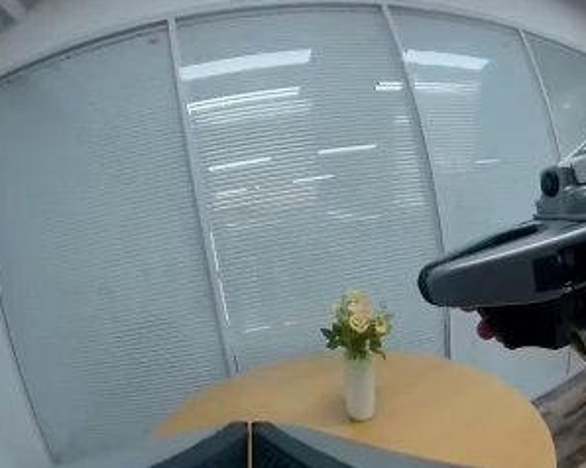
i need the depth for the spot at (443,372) Around 82.2 cm.
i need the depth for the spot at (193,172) Around 119.3 cm.
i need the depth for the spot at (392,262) Around 134.0 cm.
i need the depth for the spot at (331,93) Around 132.6 cm.
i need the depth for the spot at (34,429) Around 93.9 cm.
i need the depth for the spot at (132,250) Around 113.4 cm.
